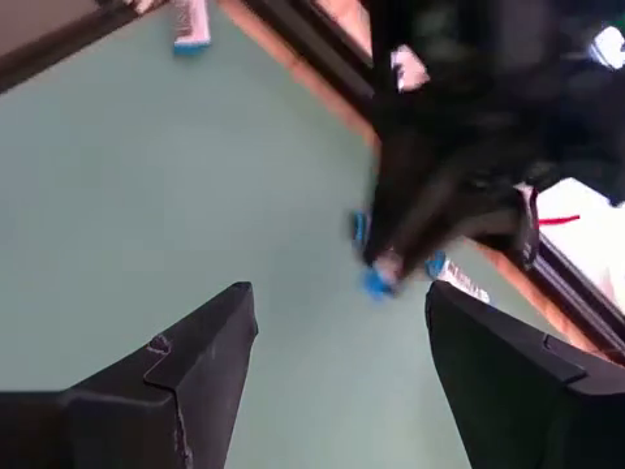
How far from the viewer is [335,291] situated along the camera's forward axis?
359mm

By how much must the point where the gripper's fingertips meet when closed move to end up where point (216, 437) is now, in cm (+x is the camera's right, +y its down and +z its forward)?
(-2.6, 1.8, -3.4)

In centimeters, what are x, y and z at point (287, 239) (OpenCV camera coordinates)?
(-2.1, 0.4, 35.1)

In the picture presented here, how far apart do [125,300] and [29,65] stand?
17.5 cm

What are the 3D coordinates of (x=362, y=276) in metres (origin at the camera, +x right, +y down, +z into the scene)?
(0.045, 0.038, 0.382)

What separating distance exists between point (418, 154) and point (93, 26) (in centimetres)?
28.4

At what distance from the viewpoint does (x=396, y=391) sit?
35.5 cm

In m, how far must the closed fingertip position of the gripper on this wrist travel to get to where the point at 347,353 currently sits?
0.244

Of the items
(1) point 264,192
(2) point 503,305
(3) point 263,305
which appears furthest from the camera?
(2) point 503,305

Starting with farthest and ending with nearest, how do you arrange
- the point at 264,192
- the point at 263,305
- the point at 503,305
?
1. the point at 503,305
2. the point at 264,192
3. the point at 263,305

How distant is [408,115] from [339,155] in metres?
0.236

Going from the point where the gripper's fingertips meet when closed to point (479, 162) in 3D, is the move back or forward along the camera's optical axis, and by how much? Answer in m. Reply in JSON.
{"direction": "forward", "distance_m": 0.083}

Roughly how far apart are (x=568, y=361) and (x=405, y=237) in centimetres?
12.8

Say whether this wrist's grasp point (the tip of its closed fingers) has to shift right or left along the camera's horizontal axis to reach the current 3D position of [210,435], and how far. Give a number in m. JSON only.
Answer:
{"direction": "left", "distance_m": 0.027}

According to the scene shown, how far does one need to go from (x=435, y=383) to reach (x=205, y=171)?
0.895 feet

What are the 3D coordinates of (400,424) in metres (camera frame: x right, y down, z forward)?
(0.071, 0.154, 0.344)

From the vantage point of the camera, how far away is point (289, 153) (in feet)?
1.284

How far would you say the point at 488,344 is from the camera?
0.255 ft

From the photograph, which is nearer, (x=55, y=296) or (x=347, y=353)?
(x=55, y=296)

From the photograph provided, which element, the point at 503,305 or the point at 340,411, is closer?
the point at 340,411

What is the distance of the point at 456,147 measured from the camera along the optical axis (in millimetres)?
192

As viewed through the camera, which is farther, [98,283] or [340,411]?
[340,411]

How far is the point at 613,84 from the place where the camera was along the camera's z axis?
0.609ft

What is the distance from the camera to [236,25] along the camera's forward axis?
1.360ft

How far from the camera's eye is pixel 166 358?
0.066 meters

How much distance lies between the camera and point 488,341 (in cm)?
7.8

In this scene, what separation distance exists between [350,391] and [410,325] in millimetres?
97
